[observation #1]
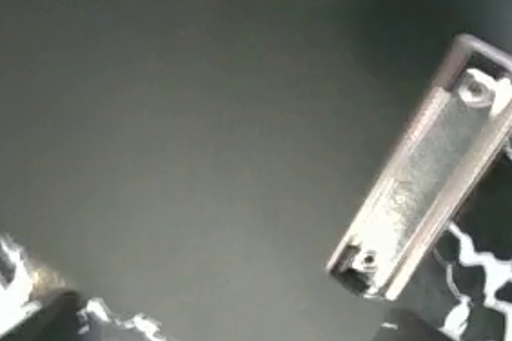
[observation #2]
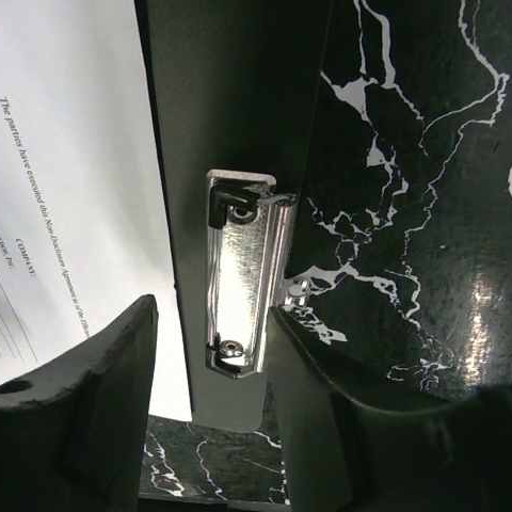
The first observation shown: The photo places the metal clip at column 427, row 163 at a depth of 9.9 inches.
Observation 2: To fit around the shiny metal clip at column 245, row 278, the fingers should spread 1.1 inches.
